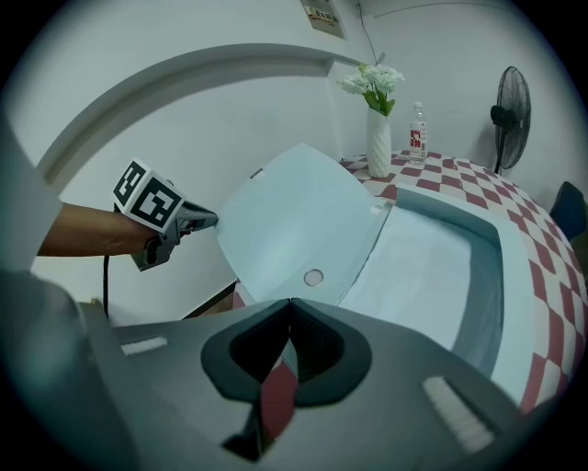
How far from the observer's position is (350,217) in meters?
0.248

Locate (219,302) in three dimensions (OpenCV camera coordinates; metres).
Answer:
(-0.637, 0.610, 1.058)

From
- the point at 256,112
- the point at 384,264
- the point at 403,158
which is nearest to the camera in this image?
the point at 384,264

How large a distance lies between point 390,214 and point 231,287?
3.952 feet

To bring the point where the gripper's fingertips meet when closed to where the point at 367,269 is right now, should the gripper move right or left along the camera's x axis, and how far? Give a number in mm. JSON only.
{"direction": "right", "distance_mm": 111}

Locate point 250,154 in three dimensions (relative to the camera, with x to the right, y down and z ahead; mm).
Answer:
(-255, -476, 764)

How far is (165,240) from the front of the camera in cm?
16.5

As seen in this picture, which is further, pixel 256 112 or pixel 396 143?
pixel 396 143

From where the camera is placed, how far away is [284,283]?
20.9 cm

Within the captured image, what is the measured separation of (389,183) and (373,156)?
0.089 meters

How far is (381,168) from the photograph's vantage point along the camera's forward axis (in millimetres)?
348

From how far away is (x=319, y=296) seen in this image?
17.6 cm

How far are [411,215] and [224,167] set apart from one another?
86.0cm

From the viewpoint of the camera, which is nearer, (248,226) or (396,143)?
(248,226)

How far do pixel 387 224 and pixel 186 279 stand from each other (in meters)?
1.130

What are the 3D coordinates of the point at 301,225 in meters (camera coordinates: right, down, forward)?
(0.018, -0.012, 0.254)

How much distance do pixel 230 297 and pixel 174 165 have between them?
105.8 cm

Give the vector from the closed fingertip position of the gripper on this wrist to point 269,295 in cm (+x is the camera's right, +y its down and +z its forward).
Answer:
(-2.8, 4.5, 9.7)

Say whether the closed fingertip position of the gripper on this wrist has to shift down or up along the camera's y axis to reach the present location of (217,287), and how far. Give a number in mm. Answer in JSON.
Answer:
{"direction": "down", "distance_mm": 385}

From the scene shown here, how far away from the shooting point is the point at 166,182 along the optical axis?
14.5 centimetres

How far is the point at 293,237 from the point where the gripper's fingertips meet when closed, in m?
0.147

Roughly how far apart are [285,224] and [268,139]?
79.5 cm

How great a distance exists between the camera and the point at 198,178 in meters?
0.652

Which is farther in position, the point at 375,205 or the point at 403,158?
the point at 403,158

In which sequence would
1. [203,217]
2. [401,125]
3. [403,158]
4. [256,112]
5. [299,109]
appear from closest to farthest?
[203,217] → [403,158] → [256,112] → [299,109] → [401,125]

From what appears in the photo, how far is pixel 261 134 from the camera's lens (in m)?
0.749

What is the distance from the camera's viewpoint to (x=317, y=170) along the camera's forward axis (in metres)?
0.293
